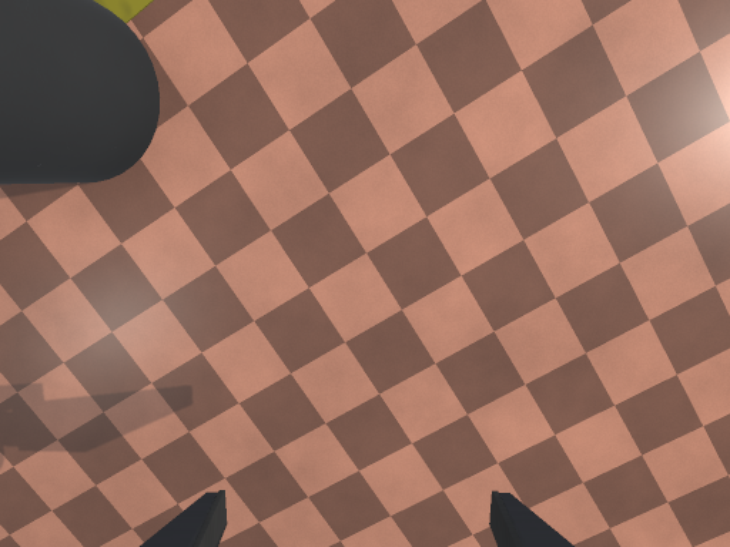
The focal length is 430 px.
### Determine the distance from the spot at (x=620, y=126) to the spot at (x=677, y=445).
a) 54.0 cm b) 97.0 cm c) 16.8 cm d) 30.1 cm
c)

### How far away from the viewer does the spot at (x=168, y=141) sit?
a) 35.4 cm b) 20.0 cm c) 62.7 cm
b)

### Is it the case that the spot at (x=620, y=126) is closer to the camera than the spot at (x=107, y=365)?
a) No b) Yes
b)

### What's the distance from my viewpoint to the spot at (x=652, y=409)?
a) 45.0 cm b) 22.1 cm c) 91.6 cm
b)

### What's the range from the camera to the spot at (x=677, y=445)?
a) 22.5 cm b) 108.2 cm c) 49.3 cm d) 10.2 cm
a)

